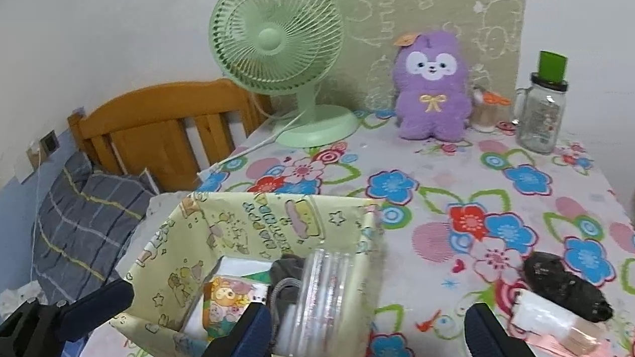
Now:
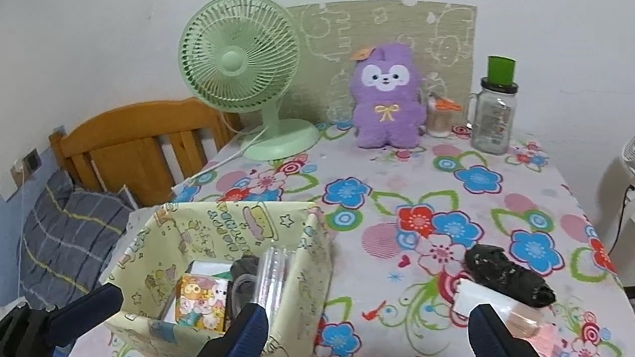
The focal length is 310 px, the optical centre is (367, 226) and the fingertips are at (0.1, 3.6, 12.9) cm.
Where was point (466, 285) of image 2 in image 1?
[525, 295]
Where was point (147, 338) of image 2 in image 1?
[172, 353]
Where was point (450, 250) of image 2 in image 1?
[505, 255]
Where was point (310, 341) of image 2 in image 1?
[360, 355]
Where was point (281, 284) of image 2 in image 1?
[331, 293]
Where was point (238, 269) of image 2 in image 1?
[279, 272]
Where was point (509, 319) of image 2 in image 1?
[569, 335]
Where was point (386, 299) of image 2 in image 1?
[440, 308]
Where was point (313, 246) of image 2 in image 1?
[372, 251]
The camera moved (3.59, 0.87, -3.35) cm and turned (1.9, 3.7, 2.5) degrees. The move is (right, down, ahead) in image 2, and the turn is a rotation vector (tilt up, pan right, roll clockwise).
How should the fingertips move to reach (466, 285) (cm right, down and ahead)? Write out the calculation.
Same point in image 1: (525, 295)
Lens distortion: too large to triangulate
Estimated depth ≈ 29.9 cm
Right of the camera ≈ 10.1 cm
Down from the camera ≈ 6.0 cm
From the fingertips = (right, down, depth) − fingertips = (10.1, 6.0, 29.9) − (0.1, 3.6, 12.9) = (10.0, 2.4, 17.0) cm
Would the fingertips close on that exact spot? no
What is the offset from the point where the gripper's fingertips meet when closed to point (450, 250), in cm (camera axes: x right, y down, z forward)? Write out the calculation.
Same point in image 1: (505, 255)
Lens distortion: too large to triangulate
Estimated depth ≈ 37.2 cm
Right of the camera ≈ 10.2 cm
Down from the camera ≈ 2.9 cm
From the fingertips = (right, down, depth) − fingertips = (10.2, 2.9, 37.2) − (0.1, 3.6, 12.9) = (10.1, -0.7, 24.3) cm
Would the fingertips close on that exact spot? no
